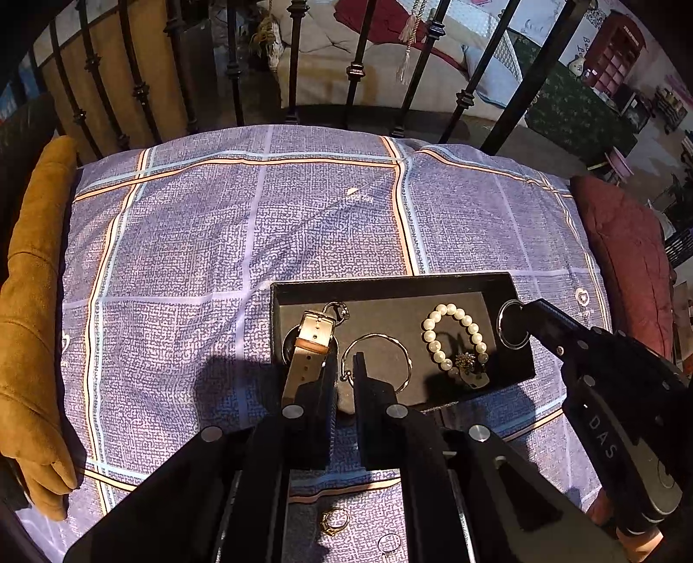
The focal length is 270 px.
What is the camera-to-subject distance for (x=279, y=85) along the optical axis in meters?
0.70

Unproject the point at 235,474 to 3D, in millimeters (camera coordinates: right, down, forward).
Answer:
(-34, 56, 63)

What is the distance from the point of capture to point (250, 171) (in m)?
0.25

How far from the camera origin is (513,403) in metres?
0.20

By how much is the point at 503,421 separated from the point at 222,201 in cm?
33.7

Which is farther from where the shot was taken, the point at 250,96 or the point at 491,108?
the point at 250,96

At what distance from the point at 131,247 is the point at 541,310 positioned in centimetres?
33.4

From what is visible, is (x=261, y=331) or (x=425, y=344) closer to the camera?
(x=261, y=331)

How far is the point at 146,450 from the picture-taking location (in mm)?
134

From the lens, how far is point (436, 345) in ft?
0.67

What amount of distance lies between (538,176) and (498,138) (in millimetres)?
200

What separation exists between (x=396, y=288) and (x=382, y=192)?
10.9 cm

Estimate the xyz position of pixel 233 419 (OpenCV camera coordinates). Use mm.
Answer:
(-79, 90, 160)

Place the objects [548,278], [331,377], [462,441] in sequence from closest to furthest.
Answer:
[462,441]
[331,377]
[548,278]

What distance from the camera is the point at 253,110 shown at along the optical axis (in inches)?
39.83

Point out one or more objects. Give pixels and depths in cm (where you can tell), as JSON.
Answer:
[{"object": "pearl bracelet", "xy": [451, 334]}, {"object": "black iron headboard", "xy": [355, 74], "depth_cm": 35.9}, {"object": "thin silver bangle", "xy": [403, 347]}, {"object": "thin silver ring", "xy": [389, 544]}, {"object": "gold ring", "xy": [334, 522]}, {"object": "dark brooch", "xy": [468, 362], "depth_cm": 20.3}]

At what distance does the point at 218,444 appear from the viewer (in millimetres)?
62

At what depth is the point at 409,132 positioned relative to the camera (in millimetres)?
1134
